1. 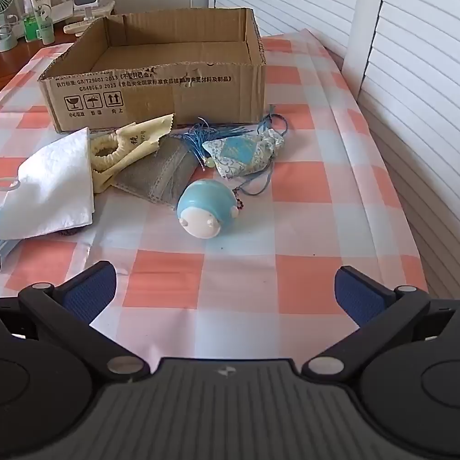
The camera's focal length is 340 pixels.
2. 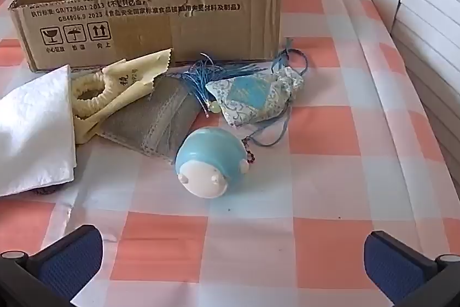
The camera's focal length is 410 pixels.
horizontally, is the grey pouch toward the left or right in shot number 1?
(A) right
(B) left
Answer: B
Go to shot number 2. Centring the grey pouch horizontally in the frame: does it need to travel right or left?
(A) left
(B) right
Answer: B
